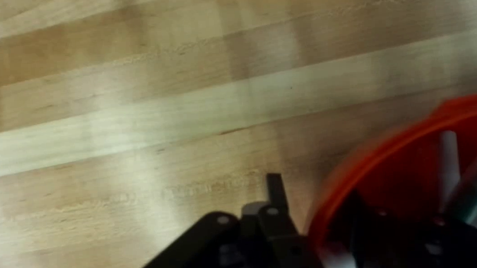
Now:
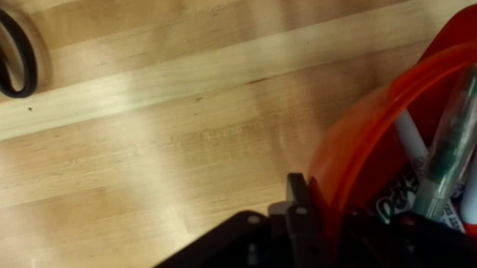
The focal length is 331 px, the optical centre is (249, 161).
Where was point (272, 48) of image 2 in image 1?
[248, 94]
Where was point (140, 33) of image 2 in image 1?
[93, 72]
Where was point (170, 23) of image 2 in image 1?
[128, 61]
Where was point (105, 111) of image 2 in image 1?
[50, 161]
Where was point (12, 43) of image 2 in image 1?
out of view
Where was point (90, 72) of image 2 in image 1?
[34, 116]
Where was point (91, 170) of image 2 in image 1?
[31, 230]
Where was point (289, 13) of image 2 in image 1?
[268, 54]
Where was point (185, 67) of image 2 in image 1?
[145, 112]
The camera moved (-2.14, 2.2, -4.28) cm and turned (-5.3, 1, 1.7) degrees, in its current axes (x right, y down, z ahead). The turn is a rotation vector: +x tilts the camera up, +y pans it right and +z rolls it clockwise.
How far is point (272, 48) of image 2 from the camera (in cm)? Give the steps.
Same point in image 1: (248, 94)
Lens distortion: small
Corrected for the turn = (248, 94) rotated by (5.3, -1, -1.7) degrees = (240, 62)
Shift in x = 240 − 272 = -32 px
Pixels from centre = 240 − 249 = -9 px
Depth = (focal length × move right − pixels from centre × move ahead) / shift = (331 × (-2.14) − (-9) × (-4.28)) / (-32) = (-708.34 − 38.52) / (-32) = -746.86 / (-32) = 23.3 cm
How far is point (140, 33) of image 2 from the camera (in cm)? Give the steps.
Same point in image 1: (93, 72)
Lens distortion: small
Corrected for the turn = (93, 72) rotated by (5.3, -1, -1.7) degrees = (78, 42)
Shift in x = 78 − 140 = -62 px
Pixels from centre = 78 − 249 = -171 px
Depth = (focal length × move right − pixels from centre × move ahead) / shift = (331 × (-2.14) − (-171) × (-4.28)) / (-62) = (-708.34 − 731.88) / (-62) = -1440.22 / (-62) = 23.2 cm
